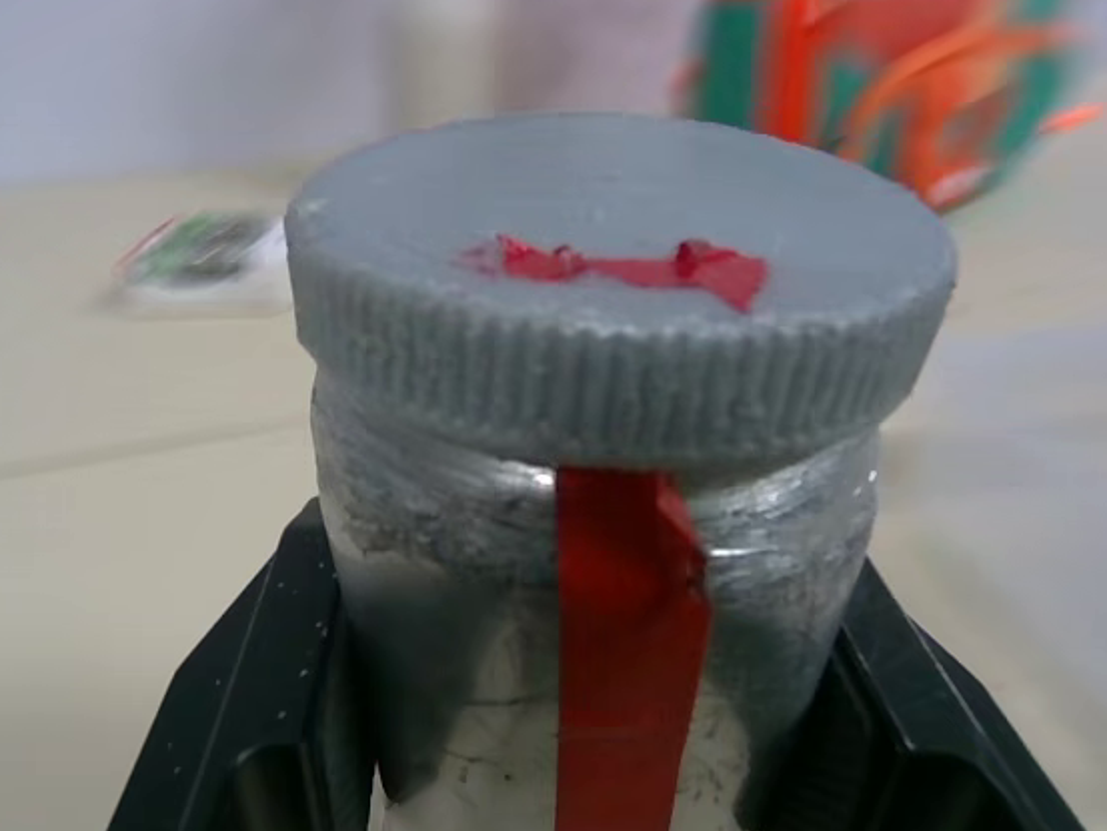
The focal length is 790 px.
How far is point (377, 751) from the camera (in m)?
0.07
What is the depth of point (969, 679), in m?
0.06
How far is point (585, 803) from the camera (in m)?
0.06
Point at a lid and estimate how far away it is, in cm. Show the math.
Location: (621, 277)
Edge pixels: (295, 290), (949, 290)
Apparent span = 949 - 295 = 654 px
True span: about 4.7 cm
Depth = focal length * true span / apparent span = 790 * 4.7 / 654 = 5.7 cm
